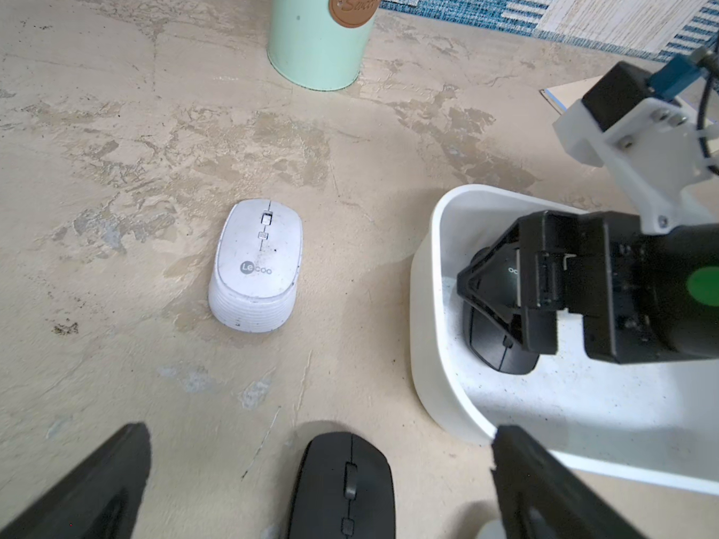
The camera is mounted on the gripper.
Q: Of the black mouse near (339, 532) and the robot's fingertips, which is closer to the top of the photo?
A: the robot's fingertips
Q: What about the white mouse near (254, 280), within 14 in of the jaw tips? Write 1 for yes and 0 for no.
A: 1
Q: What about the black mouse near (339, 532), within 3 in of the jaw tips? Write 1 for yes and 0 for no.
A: 0
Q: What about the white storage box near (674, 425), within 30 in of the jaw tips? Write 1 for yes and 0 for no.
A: 1
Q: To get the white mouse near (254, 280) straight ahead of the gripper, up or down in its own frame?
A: down
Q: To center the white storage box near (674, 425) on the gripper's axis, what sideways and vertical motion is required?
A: right: 10.2 in, then down: 5.8 in
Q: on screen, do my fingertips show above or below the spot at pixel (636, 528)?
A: above
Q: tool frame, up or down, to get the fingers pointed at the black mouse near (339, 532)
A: down
